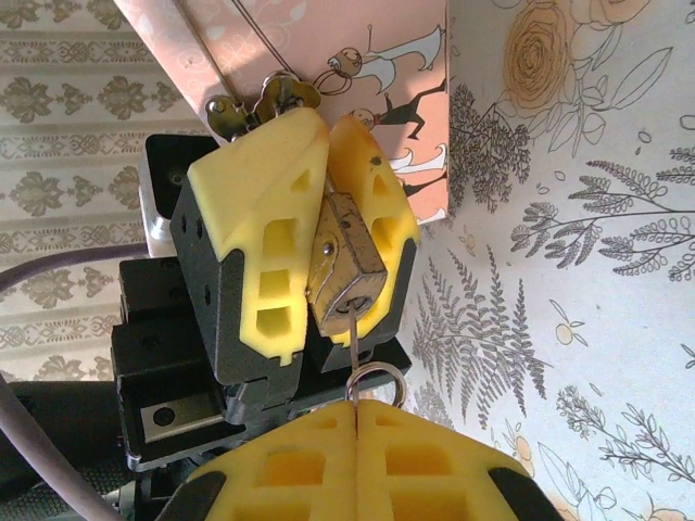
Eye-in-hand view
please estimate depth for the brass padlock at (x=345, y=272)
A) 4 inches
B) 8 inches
A
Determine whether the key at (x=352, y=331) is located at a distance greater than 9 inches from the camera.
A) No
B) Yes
A
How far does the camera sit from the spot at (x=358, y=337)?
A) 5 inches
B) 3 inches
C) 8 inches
A
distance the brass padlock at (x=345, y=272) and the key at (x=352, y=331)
1 inch.
